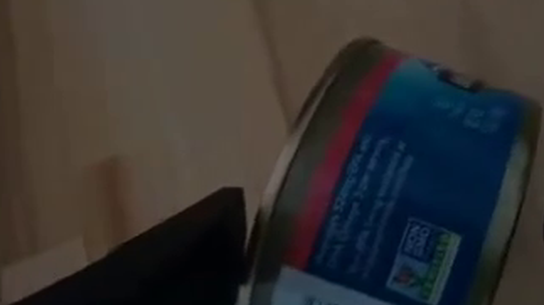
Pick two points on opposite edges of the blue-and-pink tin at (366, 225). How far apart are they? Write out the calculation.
Physical size ≈ 4.7 cm
Edges: (266, 187), (501, 276)
Size in the image = √((501 − 266)² + (276 − 187)²) = 251 px
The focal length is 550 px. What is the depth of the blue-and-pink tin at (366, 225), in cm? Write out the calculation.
Depth = focal length × physical size / size in the image = 550 × 4.7 / 251 = 10.3 cm
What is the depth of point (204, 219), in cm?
8.8
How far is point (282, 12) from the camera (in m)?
0.21
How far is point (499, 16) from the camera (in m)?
0.19
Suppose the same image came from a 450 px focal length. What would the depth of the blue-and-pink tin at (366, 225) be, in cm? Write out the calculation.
Depth = focal length × physical size / size in the image = 450 × 4.7 / 251 = 8.4 cm
